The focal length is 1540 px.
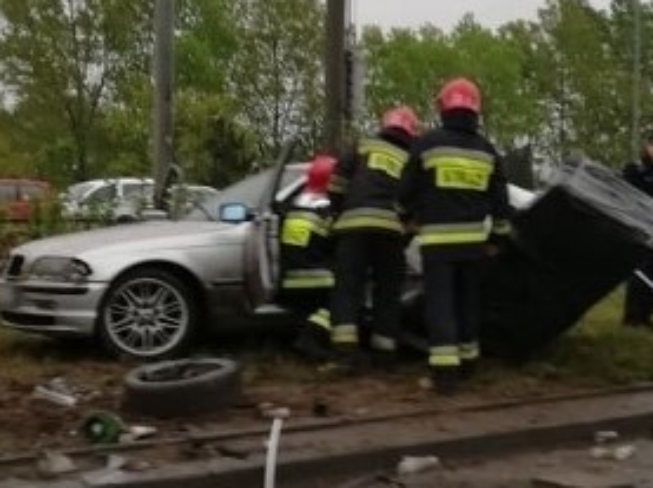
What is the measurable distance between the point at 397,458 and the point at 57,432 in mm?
1964

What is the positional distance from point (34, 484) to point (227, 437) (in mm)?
1402

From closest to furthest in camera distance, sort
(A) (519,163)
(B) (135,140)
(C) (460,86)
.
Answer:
(C) (460,86), (A) (519,163), (B) (135,140)

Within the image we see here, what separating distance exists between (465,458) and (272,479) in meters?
1.39

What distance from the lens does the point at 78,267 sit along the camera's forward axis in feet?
36.2

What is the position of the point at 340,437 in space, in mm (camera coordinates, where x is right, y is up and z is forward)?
(80, -1129, 8987)

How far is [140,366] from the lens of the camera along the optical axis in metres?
10.7

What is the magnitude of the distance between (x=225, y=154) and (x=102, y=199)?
12929mm

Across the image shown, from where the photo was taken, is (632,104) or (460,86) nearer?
(460,86)

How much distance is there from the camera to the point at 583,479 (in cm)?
744

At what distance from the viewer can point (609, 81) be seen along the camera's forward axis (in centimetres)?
5818

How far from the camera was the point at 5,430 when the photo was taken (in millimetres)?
8987

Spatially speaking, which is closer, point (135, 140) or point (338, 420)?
point (338, 420)

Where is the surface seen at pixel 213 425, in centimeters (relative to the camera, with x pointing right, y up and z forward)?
(-68, -109, 928)

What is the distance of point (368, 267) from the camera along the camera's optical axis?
10578 millimetres

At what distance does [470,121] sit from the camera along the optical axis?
10.2 m

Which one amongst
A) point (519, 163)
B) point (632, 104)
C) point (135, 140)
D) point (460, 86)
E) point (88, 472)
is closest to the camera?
point (88, 472)

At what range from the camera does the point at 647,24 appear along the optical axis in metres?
64.2

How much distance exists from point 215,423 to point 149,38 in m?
30.9

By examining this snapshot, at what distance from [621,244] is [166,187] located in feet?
18.1

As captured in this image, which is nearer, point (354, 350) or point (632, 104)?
point (354, 350)

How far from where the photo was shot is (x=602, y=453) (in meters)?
9.13

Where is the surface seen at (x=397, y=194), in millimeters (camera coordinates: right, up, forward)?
(470, 328, 10272)
